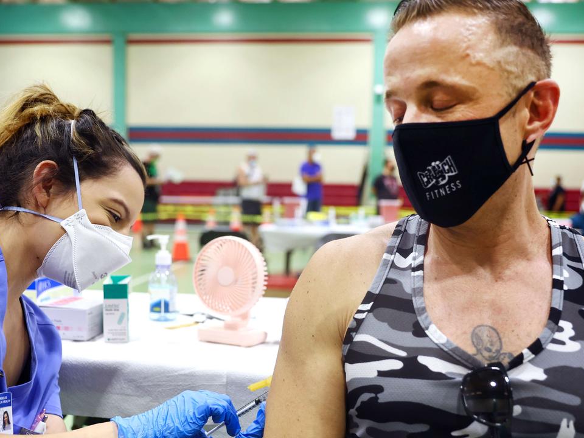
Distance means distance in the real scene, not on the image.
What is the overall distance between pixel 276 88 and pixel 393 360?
13450mm

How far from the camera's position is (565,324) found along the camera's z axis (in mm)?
1030

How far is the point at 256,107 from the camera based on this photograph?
1411 centimetres

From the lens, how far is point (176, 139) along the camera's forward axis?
14.3m

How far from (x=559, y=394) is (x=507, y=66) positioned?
1.90 ft

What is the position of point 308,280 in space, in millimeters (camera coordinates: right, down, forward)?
(34, 124, 1161)

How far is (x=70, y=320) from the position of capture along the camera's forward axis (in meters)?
2.25

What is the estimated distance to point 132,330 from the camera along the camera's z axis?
2.43 meters

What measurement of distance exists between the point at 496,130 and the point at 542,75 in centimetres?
16

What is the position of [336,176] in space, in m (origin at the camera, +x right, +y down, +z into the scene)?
(1.11, -1.04, 14.12)

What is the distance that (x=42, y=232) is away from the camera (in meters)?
1.61

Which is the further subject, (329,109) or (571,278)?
(329,109)

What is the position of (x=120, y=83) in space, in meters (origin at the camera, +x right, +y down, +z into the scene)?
(-4.25, -3.36, 14.19)

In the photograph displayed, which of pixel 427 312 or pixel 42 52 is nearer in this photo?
pixel 427 312

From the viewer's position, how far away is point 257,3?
1353cm

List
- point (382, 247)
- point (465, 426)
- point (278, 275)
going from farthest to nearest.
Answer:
point (278, 275), point (382, 247), point (465, 426)

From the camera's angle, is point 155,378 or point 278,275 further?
point 278,275

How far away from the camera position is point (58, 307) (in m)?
2.28

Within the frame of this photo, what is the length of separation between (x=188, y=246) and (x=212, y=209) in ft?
12.5

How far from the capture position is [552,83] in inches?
41.2

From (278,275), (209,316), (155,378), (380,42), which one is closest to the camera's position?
(155,378)

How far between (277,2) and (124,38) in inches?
152

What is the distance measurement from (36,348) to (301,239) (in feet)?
17.0
